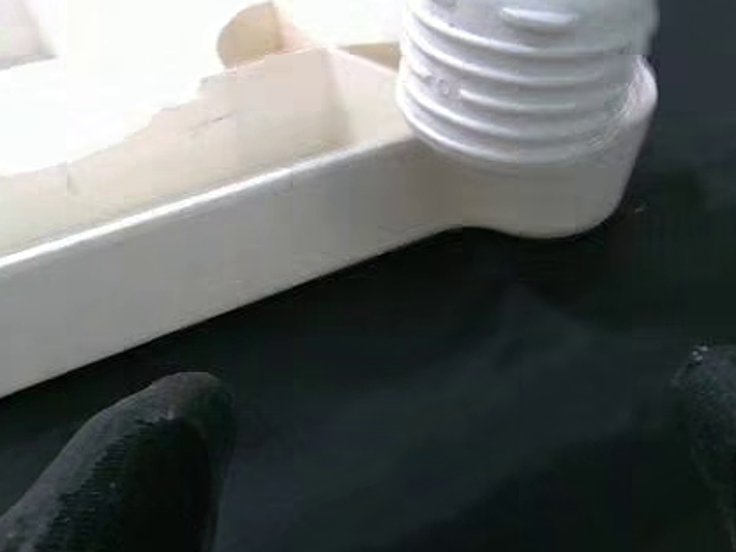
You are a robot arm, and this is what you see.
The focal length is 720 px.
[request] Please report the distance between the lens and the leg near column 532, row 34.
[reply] Estimated at 0.144 meters.
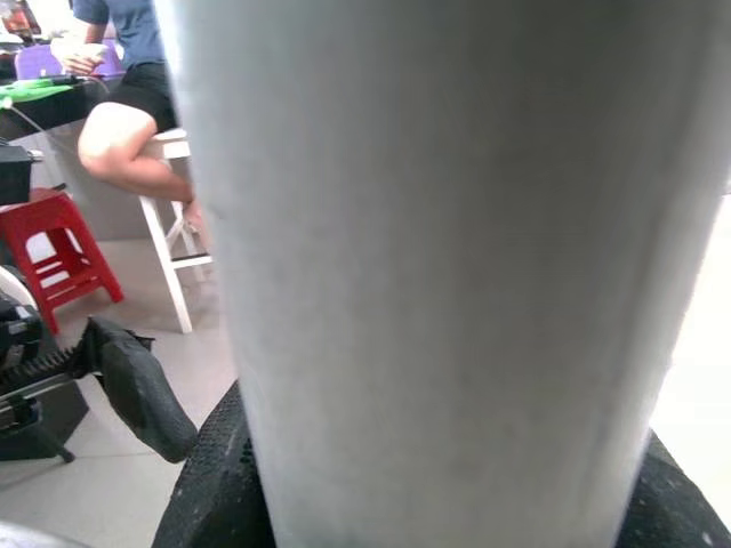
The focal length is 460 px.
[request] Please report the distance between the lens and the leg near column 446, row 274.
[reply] Estimated at 0.046 meters.
